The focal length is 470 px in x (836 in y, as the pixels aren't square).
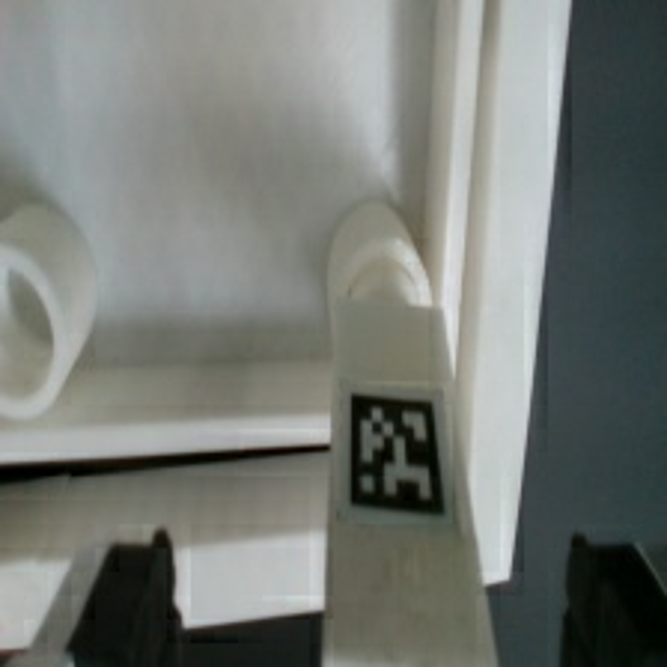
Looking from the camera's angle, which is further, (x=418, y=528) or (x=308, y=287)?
(x=308, y=287)

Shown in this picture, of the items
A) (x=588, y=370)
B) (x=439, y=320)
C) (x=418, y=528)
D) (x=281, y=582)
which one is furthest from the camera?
(x=588, y=370)

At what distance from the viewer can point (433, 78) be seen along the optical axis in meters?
0.16

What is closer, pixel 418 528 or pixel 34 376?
pixel 418 528

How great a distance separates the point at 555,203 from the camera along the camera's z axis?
0.18m

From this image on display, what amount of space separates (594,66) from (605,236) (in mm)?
39

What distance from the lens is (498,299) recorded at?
0.509 feet

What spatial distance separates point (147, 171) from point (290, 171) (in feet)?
0.16

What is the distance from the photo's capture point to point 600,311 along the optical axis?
0.634ft

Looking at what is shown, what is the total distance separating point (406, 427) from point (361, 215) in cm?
6.4

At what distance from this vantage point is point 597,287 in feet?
0.62

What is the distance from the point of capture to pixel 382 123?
0.16m

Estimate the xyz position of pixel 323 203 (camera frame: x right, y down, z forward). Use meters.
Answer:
(-0.005, -0.025, 0.168)

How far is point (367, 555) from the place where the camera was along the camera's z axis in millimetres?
94

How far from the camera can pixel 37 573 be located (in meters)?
0.16

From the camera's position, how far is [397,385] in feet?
0.39

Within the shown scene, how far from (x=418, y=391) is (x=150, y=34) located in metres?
0.11

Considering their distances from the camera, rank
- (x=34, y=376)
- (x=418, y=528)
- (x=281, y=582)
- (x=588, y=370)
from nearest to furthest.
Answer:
(x=418, y=528)
(x=34, y=376)
(x=281, y=582)
(x=588, y=370)

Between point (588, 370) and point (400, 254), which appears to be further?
point (588, 370)

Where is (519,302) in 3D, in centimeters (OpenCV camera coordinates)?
(6.0, -0.5, 15.6)

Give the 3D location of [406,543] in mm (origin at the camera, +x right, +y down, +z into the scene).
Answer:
(14, 25, 96)
